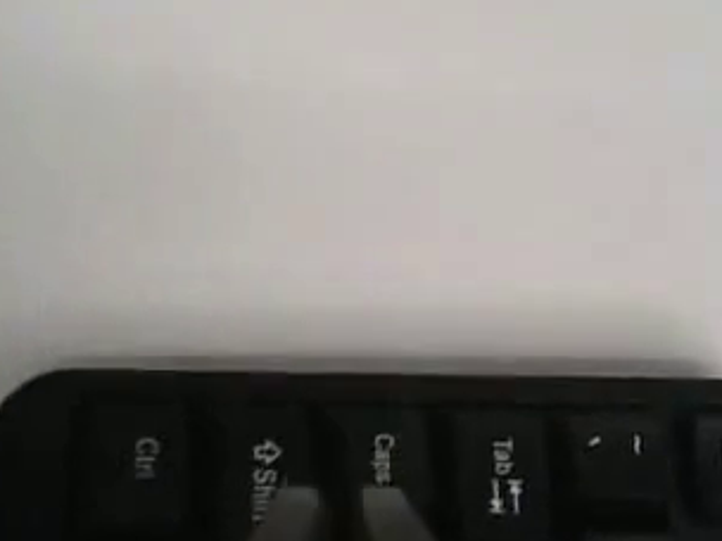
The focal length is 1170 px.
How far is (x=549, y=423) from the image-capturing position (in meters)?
0.19

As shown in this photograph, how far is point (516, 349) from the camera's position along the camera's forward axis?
21.5 centimetres

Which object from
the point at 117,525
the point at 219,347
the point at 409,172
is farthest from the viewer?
the point at 409,172

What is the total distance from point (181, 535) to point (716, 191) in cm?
12.8

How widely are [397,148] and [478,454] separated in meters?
0.07

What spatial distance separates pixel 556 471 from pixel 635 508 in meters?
0.01

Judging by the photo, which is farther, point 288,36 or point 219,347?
point 288,36

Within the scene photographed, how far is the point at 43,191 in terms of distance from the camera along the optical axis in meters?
0.21

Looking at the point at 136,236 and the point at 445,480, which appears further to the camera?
the point at 136,236

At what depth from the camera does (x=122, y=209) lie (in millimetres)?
215

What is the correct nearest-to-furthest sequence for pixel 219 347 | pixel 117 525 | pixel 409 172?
pixel 117 525
pixel 219 347
pixel 409 172

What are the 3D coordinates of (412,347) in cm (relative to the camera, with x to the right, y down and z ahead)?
(0.9, 1.4, 21.2)

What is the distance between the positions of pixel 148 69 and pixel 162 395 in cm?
7.4

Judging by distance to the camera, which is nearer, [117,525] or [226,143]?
[117,525]

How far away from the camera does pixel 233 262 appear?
0.21 m

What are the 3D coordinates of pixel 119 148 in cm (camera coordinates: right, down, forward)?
(-4.6, -2.3, 22.1)

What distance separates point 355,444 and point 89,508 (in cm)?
4.2

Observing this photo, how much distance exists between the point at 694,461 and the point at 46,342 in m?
0.11

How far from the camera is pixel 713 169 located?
0.780 ft

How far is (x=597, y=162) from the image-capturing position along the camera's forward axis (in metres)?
0.23

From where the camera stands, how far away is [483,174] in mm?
230

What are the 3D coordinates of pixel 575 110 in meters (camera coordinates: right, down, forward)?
(0.043, -0.032, 0.239)

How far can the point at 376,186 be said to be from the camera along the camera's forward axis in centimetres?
22.5
